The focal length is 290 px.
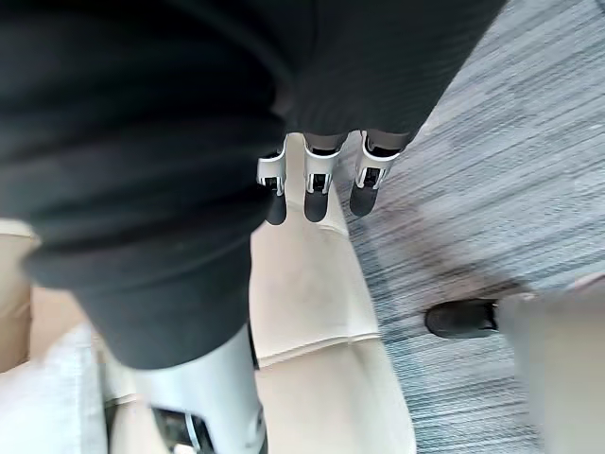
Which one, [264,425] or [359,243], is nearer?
[264,425]

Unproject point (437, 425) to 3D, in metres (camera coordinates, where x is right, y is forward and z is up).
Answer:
(0.264, 0.530, -0.347)

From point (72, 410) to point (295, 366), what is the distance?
280mm

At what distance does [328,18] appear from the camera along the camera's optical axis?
0.156 ft

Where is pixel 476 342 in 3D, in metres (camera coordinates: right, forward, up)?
(0.325, 0.511, -0.187)

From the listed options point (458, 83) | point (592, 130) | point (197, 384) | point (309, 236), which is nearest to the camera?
point (197, 384)

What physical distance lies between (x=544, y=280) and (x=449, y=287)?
0.468 ft

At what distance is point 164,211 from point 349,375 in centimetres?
33.3

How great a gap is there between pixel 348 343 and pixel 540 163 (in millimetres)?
465

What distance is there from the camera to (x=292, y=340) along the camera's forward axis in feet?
0.959

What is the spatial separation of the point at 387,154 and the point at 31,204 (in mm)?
126

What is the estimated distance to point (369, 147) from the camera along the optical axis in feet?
0.424

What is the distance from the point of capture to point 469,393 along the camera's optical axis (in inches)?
20.12

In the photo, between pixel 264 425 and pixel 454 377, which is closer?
pixel 264 425

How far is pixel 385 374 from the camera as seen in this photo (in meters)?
0.462

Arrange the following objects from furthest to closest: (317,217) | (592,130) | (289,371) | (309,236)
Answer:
(592,130), (309,236), (289,371), (317,217)

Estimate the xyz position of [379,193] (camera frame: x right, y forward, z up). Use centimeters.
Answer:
(18.5, 62.7, 9.9)

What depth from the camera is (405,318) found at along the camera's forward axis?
0.570 m

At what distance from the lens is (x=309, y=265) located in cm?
36.1

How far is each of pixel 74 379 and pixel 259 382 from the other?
0.251m

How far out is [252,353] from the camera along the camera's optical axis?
0.262 feet

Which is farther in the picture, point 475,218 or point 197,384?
point 475,218

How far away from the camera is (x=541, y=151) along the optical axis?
494 millimetres
